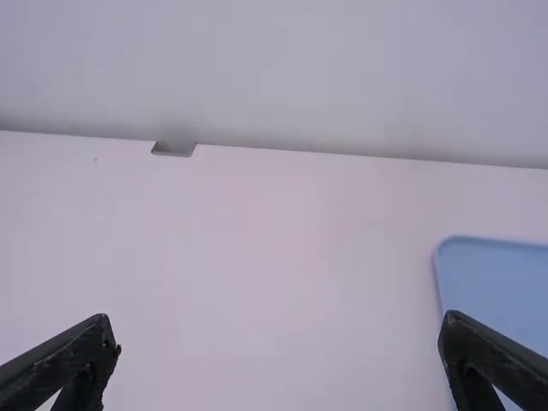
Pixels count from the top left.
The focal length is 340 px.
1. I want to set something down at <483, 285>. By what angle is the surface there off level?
0°.
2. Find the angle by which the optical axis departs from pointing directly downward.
41°.
